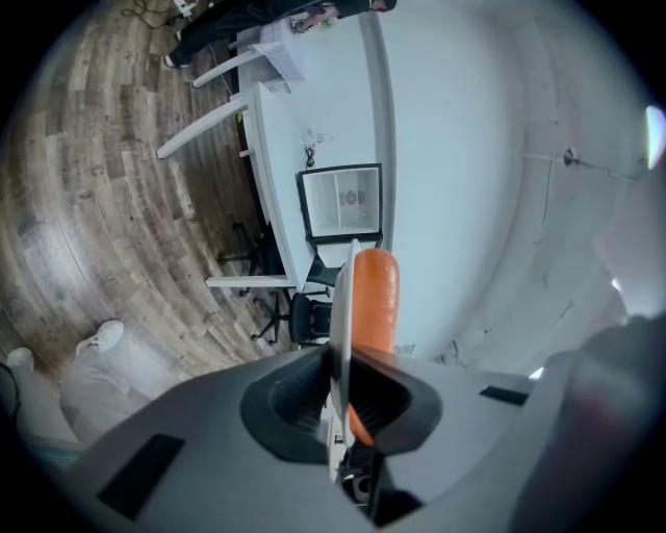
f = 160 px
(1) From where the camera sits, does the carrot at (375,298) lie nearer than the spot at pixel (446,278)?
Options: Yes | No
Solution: Yes
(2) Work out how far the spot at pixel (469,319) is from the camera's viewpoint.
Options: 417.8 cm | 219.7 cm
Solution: 219.7 cm
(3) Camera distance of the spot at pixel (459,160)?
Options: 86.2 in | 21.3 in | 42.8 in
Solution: 42.8 in
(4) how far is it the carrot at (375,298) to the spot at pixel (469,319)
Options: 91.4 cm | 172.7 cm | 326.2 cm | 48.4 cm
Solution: 326.2 cm
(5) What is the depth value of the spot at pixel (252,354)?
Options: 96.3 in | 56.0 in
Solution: 56.0 in
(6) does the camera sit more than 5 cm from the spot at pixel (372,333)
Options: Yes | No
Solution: Yes
